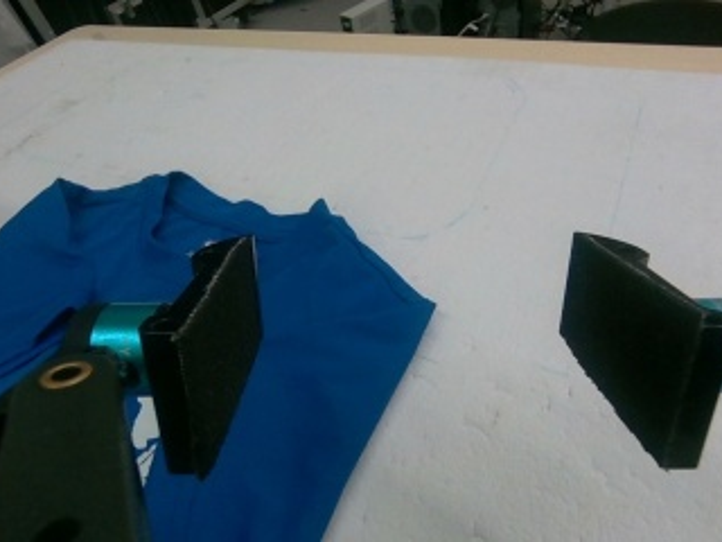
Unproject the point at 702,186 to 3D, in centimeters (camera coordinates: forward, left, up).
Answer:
(24.9, -17.5, 4.3)

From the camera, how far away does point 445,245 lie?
253 millimetres

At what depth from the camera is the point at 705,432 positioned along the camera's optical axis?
75 millimetres

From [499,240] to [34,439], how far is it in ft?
0.733

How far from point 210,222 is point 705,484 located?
26.0 cm

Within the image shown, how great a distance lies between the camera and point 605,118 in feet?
0.989

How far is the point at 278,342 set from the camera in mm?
220

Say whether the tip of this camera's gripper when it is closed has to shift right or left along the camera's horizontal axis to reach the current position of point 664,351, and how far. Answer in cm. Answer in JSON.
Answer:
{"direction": "right", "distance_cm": 3.9}

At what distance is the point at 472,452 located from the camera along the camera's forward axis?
0.180 m

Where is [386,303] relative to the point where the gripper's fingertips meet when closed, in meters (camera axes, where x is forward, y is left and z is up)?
(0.107, -0.002, -0.006)

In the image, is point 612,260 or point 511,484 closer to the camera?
point 612,260

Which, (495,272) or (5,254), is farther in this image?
(5,254)

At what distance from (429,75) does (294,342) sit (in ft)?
0.839

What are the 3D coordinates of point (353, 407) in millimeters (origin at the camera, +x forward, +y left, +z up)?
(193, 3, -54)

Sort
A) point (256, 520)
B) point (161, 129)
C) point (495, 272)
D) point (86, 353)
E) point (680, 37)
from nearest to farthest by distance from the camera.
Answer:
point (86, 353) < point (256, 520) < point (495, 272) < point (161, 129) < point (680, 37)

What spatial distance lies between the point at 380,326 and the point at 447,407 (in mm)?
44

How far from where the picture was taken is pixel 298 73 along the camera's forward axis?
0.422 metres

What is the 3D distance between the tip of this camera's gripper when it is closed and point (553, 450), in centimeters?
10.3

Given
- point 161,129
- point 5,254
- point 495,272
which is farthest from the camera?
point 161,129

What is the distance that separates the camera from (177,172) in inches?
12.56

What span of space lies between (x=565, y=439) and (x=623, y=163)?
0.169 m

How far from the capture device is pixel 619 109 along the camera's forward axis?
0.305 m

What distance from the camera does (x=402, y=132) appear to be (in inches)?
13.02

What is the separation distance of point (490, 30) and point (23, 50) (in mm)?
1573

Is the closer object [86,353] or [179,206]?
[86,353]

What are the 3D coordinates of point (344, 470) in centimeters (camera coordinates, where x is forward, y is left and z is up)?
(17.9, 0.6, -7.3)

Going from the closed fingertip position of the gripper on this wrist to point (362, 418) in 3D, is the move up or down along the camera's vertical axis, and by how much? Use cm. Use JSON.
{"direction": "down", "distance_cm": 4.9}
